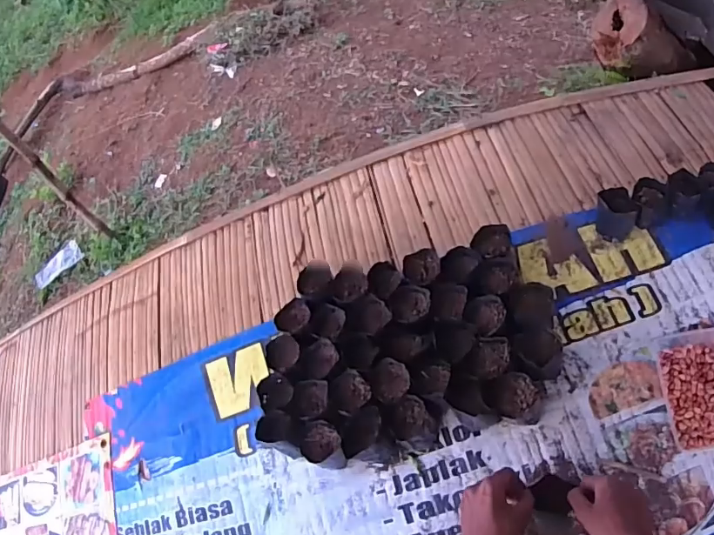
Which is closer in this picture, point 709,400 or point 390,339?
point 709,400

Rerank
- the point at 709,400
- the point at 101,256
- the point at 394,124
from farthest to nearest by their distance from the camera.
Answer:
the point at 101,256
the point at 394,124
the point at 709,400

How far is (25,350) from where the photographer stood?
1.203 meters

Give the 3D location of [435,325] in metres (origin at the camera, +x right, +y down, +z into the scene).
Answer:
(0.112, 0.082, 0.755)

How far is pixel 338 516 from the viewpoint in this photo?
2.330 feet

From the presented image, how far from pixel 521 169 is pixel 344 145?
175.4 cm

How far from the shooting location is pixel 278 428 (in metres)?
0.738

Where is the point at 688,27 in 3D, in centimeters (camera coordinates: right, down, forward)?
(77.0, -63.5, 104.8)

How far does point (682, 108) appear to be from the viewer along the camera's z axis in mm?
898

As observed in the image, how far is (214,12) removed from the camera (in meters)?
4.644

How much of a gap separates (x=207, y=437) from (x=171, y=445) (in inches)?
3.14

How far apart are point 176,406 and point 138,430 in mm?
104

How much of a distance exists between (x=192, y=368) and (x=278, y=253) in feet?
0.876

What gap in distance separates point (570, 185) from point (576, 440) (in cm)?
44.8

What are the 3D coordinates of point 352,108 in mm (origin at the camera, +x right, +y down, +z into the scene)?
(-51, -831, 2731)

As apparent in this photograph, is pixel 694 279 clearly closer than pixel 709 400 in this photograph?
No

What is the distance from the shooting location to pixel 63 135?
4437 mm

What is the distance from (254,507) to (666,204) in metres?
0.809

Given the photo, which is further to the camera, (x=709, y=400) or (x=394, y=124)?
(x=394, y=124)

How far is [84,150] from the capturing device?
3.942m

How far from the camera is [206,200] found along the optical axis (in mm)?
2758

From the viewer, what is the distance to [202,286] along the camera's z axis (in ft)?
3.469

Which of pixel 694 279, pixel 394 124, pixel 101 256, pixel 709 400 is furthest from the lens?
pixel 101 256
